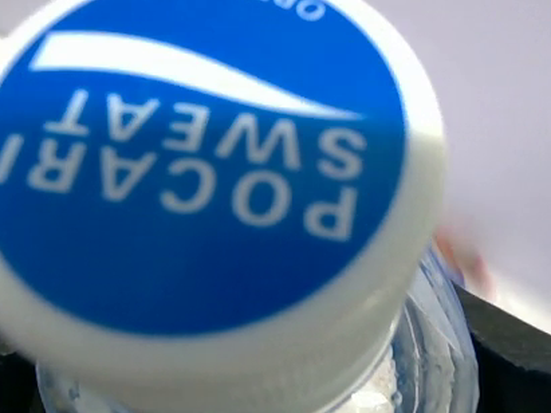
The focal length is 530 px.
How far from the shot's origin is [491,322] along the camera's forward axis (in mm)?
89

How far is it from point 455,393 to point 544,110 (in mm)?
471

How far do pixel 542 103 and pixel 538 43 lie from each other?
66 mm

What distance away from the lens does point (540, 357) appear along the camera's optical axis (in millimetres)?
71

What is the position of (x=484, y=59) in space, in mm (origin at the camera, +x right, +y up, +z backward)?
(188, 132, -461)

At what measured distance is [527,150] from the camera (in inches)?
20.57

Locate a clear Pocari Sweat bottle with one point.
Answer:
(196,166)

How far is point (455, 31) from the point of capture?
17.81 inches

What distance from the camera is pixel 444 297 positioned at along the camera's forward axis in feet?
0.337

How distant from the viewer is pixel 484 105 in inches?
19.48

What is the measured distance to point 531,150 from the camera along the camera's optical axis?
521mm

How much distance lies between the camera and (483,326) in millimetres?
86

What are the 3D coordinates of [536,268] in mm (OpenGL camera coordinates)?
(338, -81, -663)
